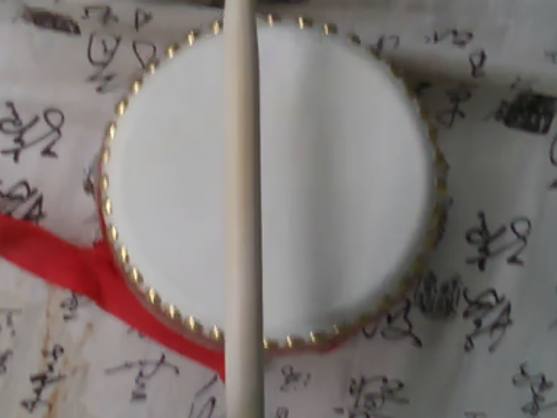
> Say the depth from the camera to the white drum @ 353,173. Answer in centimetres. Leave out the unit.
30.1
